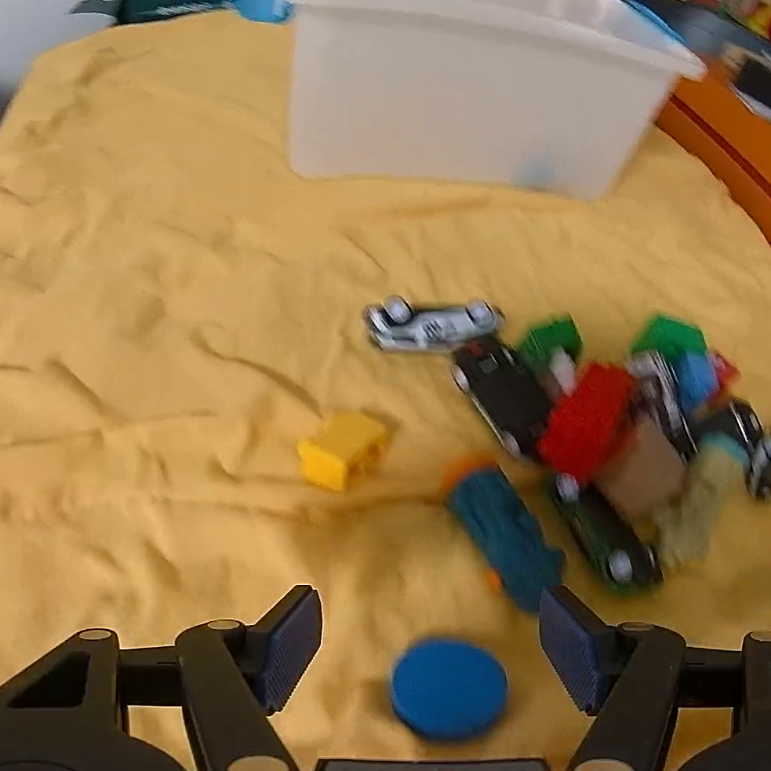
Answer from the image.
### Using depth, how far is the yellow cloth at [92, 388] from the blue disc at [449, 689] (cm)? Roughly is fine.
Approximately 19 cm.

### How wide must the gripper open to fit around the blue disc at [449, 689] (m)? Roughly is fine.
Approximately 0.04 m.

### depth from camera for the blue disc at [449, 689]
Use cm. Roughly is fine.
Approximately 18 cm.

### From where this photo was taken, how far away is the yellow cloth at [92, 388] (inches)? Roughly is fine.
Approximately 9 in.

